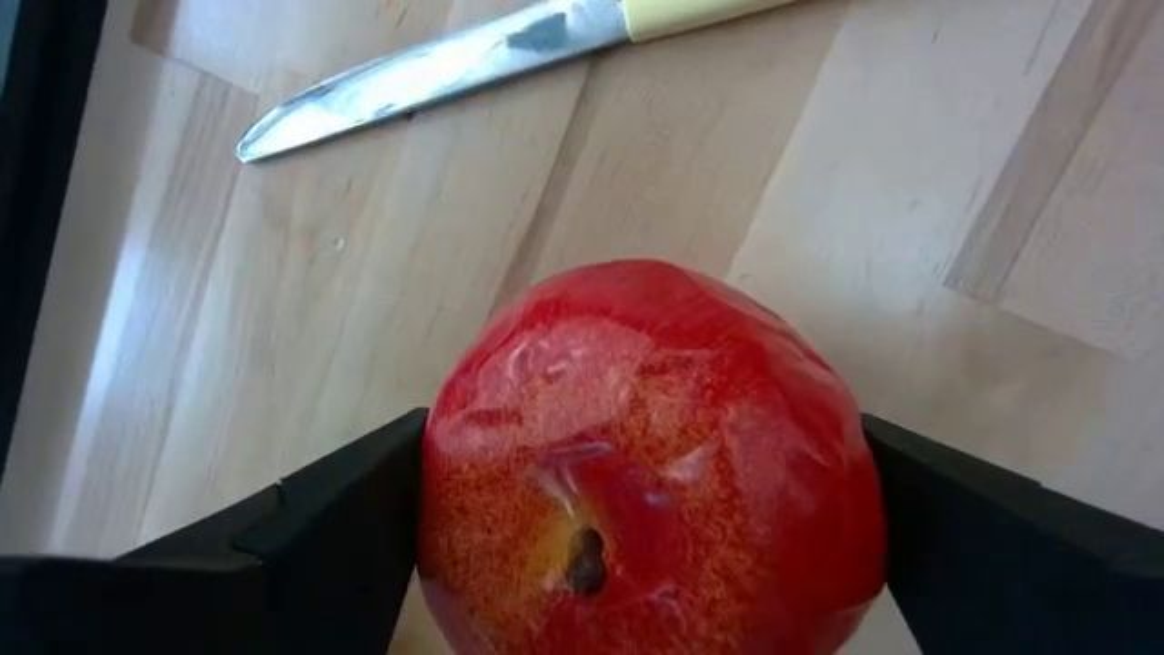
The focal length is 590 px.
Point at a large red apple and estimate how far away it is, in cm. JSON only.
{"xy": [652, 521], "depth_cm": 7.6}
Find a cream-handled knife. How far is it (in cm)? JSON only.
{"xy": [564, 28], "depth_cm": 13.4}
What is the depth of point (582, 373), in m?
0.082
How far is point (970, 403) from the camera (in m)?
0.131
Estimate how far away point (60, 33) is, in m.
0.158
